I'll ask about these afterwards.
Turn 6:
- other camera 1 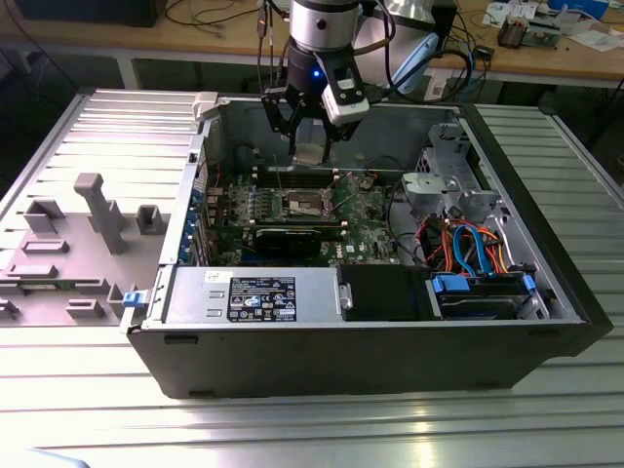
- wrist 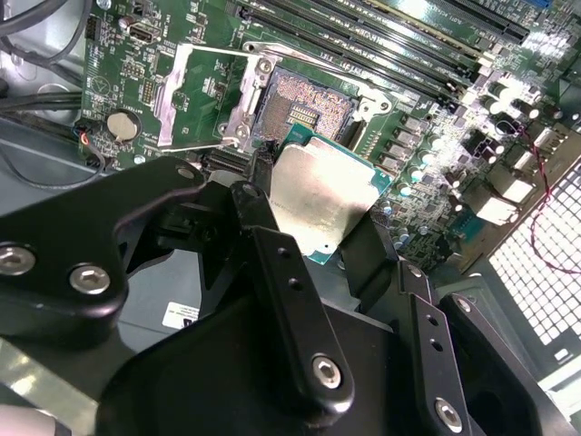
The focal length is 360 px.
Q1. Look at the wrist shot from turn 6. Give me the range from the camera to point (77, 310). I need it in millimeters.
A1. 57 millimetres

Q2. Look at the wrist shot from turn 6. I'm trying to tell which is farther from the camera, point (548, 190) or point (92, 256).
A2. Point (548, 190)

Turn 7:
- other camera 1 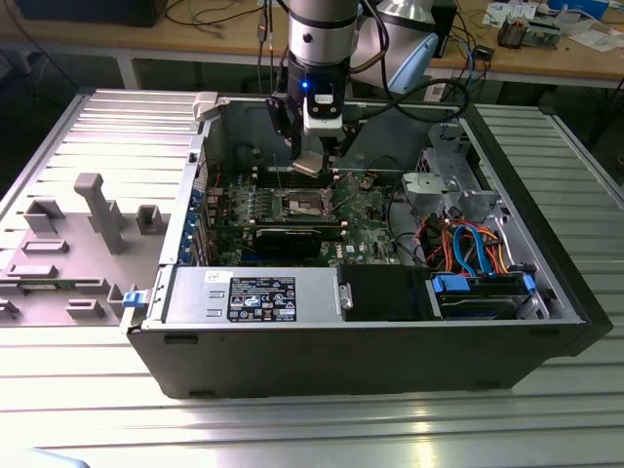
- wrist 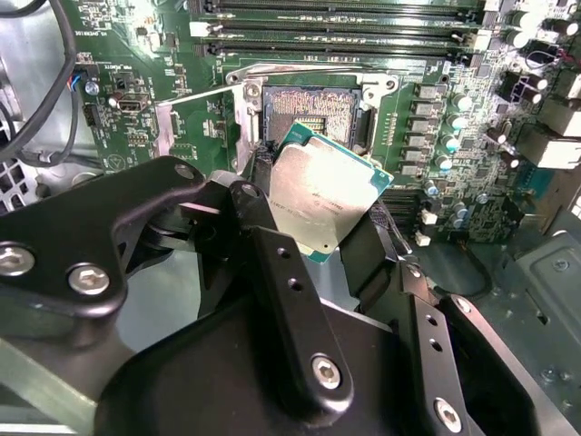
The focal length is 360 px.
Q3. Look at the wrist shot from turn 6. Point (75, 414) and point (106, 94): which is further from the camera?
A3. Point (106, 94)

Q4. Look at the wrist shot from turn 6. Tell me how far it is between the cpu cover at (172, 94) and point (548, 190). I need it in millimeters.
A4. 256 millimetres

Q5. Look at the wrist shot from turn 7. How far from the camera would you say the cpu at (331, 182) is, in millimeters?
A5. 139 millimetres

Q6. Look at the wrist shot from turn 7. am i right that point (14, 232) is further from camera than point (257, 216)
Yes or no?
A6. No

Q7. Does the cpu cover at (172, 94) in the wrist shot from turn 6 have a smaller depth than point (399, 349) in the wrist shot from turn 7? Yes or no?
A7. No

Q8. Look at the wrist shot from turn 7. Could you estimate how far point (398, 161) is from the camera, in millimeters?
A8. 244 millimetres

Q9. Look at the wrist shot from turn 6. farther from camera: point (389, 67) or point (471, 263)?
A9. Point (471, 263)

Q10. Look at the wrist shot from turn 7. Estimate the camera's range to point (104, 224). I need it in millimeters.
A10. 76 millimetres

